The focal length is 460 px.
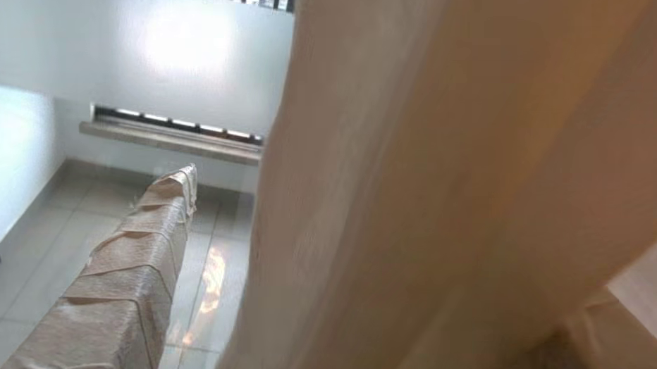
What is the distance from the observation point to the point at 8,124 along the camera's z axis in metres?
1.279

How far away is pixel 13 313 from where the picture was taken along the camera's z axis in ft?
4.135

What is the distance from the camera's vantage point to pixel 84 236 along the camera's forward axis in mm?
1523

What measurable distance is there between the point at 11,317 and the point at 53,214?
42.5 cm

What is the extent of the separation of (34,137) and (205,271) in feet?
2.389

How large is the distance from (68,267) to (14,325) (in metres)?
0.242

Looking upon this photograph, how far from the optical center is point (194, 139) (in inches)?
66.76

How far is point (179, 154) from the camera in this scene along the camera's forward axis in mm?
1684

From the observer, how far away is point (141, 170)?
1719mm

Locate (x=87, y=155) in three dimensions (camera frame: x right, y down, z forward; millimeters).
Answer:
(-923, -110, 1678)

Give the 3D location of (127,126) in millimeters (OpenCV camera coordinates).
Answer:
(-752, -215, 1654)

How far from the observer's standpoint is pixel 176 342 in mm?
1328

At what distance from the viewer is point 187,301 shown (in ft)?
4.747

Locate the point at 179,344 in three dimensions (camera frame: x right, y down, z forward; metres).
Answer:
(-0.453, 0.489, 1.325)

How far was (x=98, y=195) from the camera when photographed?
1.677 m
